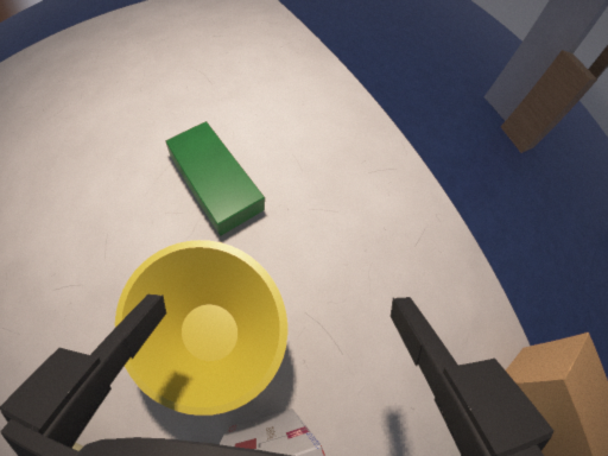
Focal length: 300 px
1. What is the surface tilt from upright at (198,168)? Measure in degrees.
90
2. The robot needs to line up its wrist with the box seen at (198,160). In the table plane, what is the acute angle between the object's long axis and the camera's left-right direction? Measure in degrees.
53
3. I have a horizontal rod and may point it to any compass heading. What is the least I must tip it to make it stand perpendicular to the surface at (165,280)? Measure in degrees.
30
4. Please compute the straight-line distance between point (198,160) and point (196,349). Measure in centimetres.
14.3
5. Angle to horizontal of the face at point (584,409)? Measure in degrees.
1
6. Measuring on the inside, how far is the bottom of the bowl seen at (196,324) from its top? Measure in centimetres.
4.3
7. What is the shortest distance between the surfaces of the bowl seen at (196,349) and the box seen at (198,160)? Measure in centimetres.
3.8
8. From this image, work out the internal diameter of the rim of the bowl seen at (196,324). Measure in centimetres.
8.9
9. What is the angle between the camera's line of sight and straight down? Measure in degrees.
27
